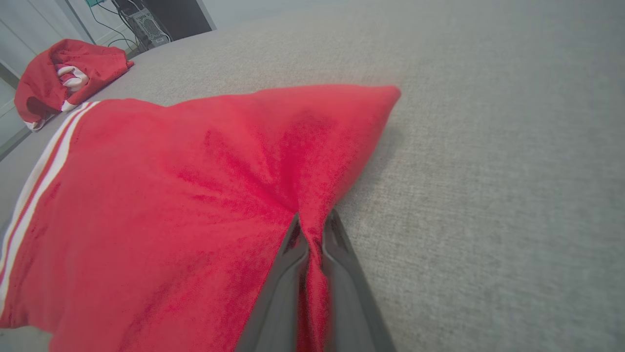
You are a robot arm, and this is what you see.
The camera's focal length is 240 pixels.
Prompt: So how far away from us is the spot at (287, 22) in this picture? Answer in centimetres.
Response: 27.4 cm.

Prompt: So how far away from us is the spot at (218, 108) in this picture? Answer in centimetres.
Response: 13.2 cm.

Prompt: So how far away from us is the spot at (91, 252) in this picture? Answer in centimetres.
Response: 9.8 cm.

Prompt: So how far away from us is the spot at (292, 245) in this picture? Answer in centimetres.
Response: 8.3 cm.

Prompt: So how far away from us is the spot at (566, 46) in this picture? Answer in centimetres.
Response: 11.7 cm.

